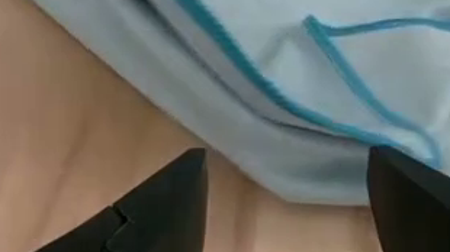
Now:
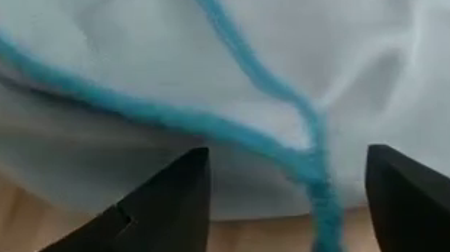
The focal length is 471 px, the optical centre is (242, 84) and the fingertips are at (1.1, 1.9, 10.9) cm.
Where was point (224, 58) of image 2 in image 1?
[352, 100]
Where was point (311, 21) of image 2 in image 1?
[409, 68]
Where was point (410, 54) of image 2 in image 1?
out of view
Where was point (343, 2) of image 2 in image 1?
[433, 51]
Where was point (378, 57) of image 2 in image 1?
out of view
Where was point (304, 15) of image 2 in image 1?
[403, 63]
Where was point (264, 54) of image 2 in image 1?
[382, 94]
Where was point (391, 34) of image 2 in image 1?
out of view
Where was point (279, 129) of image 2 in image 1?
[412, 146]
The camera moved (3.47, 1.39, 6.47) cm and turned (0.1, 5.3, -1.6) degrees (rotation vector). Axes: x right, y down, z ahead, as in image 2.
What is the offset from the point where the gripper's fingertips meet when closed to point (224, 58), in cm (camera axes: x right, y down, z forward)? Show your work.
In image 1: (352, 100)
Lens distortion: small
With the camera's turn undone = (352, 100) rotated by (-0.1, -5.3, 1.6) degrees = (306, 103)
Disparity in x = 306 - 224 = 82 px
Pixels from centre = 306 - 242 = 64 px
Depth = (focal length × move right - pixels from centre × move ahead) / disparity = (471 × 3.47 - 64 × 6.47) / 82 = (1634.37 - 414.08) / 82 = 1220.29 / 82 = 14.9 cm
Right of the camera = (x - centre x) × depth / focal length = (224 - 242) × 14.9 / 471 = -0.6 cm
Down from the camera = (y - centre y) × depth / focal length = (58 - 84) × 14.9 / 471 = -0.8 cm
From the fingertips = (right, down, depth) - fingertips = (-0.6, -0.8, 14.9) - (1.1, 1.9, 10.9) = (-1.7, -2.7, 4.0) cm
Would the fingertips close on that exact spot? no
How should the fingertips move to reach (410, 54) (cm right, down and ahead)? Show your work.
In image 1: out of view, so can't triangulate
Depth ≈ 15.6 cm
Right of the camera = (x - centre x) × depth / focal length = (410 - 242) × 15.6 / 471 = 5.6 cm
Down from the camera = (y - centre y) × depth / focal length = (54 - 84) × 15.6 / 471 = -1.0 cm
From the fingertips = (right, down, depth) - fingertips = (5.6, -1.0, 15.6) - (1.1, 1.9, 10.9) = (4.5, -2.9, 4.7) cm
Would the fingertips close on that exact spot? no
